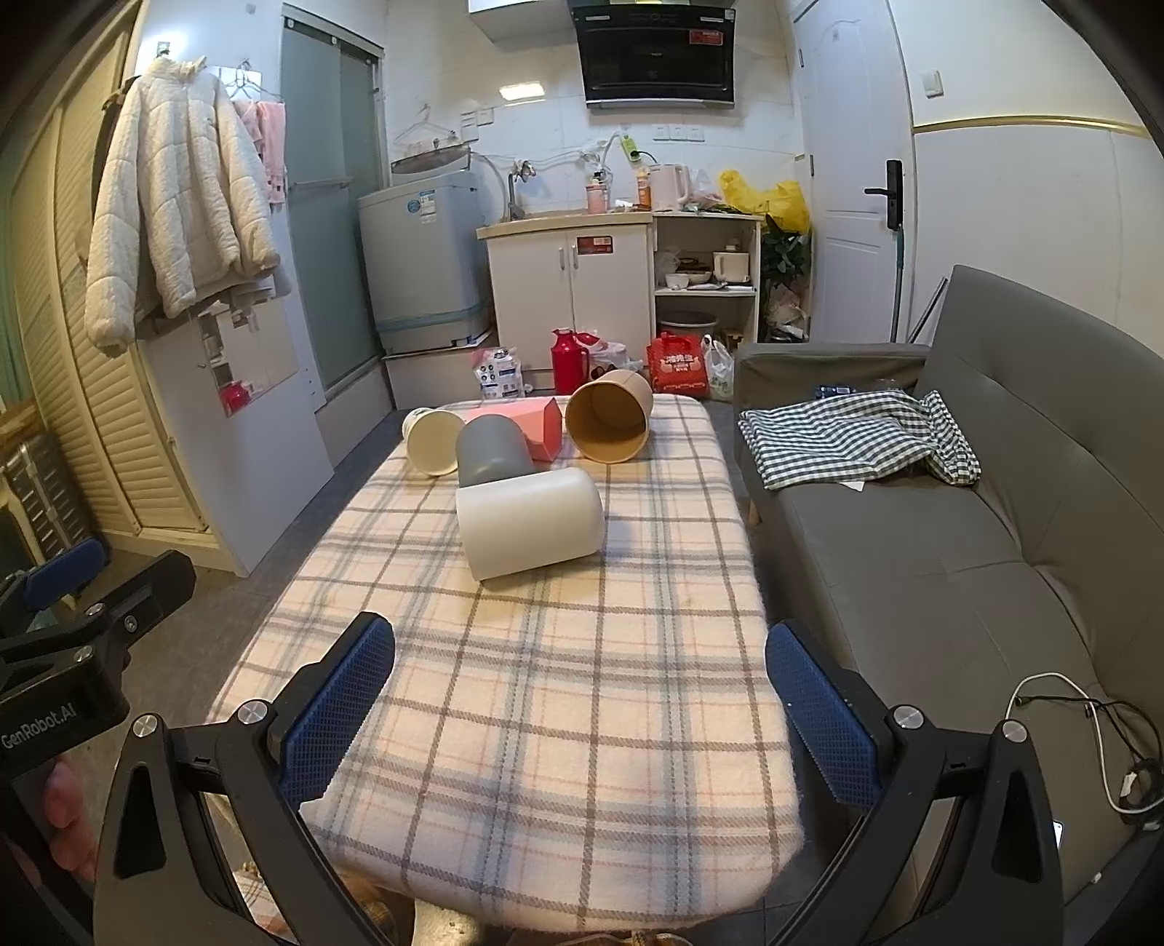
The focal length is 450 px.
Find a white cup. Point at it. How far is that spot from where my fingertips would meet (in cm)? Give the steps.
Where the fingertips would meet: at (587, 612), depth: about 12.9 cm
White cup: at (430, 428), depth: about 45.5 cm
Ahead = object depth - fingertip depth = 45.5 - 12.9 = 32.6 cm
Right of the fingertips: about -16.4 cm
Down from the fingertips: about -10.0 cm
Total distance = sqrt(ahead^2 + right^2 + down^2) = sqrt(32.6^2 + (-16.4)^2 + (-10.0)^2) = 37.8 cm
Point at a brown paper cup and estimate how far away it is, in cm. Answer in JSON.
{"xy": [608, 412], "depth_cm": 52.5}
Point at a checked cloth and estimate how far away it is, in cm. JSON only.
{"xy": [850, 438], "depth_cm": 80.1}
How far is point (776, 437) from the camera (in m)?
0.863
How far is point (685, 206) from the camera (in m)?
1.638
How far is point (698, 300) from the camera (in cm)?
196.8
